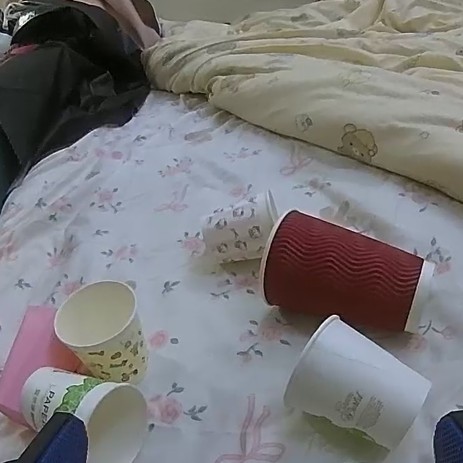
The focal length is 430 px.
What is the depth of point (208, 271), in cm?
43.2
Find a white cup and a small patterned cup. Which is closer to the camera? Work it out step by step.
White cup: pixel (355, 384), depth: about 25.0 cm
Small patterned cup: pixel (238, 235), depth: about 39.8 cm
Compare the depths: 25.0 < 39.8
Closer to the camera: white cup
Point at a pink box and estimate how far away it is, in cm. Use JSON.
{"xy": [33, 361], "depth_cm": 30.8}
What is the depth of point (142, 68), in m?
1.000
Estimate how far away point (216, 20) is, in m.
1.303
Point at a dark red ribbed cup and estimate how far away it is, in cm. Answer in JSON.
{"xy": [346, 271], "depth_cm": 31.8}
